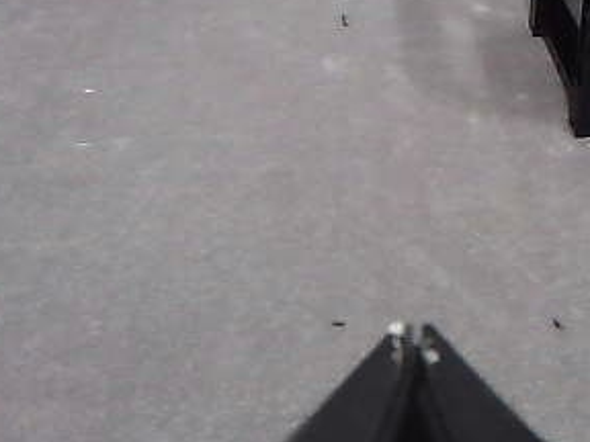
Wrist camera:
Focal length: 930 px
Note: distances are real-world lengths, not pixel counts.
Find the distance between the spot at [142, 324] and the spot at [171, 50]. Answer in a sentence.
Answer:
The actual distance between the spot at [142, 324] and the spot at [171, 50] is close to 21.2 cm.
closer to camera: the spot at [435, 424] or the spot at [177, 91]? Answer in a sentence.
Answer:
In this photo, of the spot at [435, 424] and the spot at [177, 91], the one closer to the camera is the spot at [435, 424].
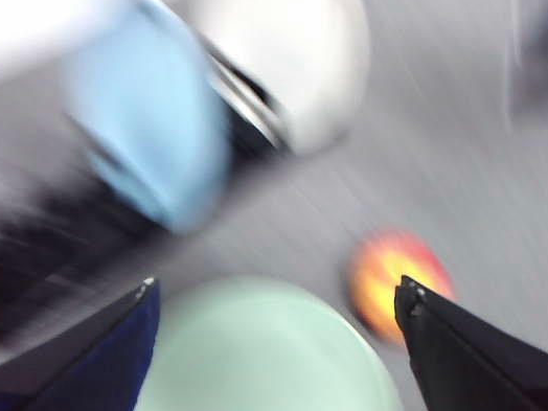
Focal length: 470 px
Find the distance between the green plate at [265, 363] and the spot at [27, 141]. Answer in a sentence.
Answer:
The actual distance between the green plate at [265, 363] and the spot at [27, 141] is close to 41.3 cm.
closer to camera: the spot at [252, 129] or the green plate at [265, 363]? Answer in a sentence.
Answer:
In this photo, of the spot at [252, 129] and the green plate at [265, 363], the one closer to the camera is the green plate at [265, 363].
